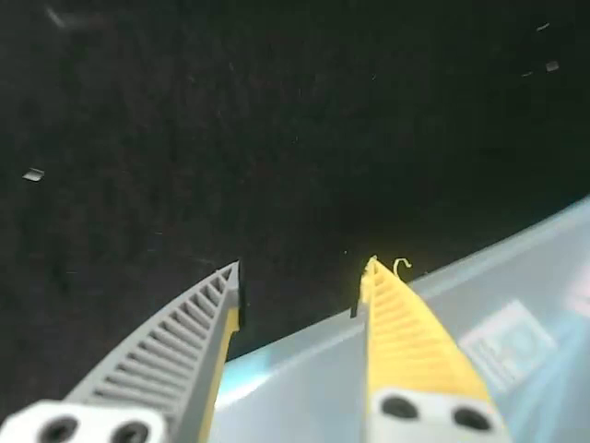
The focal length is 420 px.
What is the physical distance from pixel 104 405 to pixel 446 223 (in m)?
0.171

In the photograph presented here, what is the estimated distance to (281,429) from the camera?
7.86 inches

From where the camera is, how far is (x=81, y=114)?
0.263m

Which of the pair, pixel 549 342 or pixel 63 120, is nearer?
pixel 549 342

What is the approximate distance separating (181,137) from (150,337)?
16.5 cm

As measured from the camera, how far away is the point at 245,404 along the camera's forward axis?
0.205 meters

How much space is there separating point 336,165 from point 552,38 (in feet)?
0.419

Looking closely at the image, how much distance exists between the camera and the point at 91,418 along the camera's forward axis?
71mm

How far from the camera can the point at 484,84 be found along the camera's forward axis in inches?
8.46

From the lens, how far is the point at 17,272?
9.72 inches

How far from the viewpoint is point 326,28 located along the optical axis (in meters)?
0.240

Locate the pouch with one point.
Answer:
(497, 322)

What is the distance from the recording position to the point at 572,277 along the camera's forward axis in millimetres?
191

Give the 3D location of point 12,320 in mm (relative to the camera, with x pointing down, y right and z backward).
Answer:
(58, -163, -240)

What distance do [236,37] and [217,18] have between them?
0.063 feet

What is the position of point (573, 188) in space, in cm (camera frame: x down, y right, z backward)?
(-1.5, 13.2, -19.8)
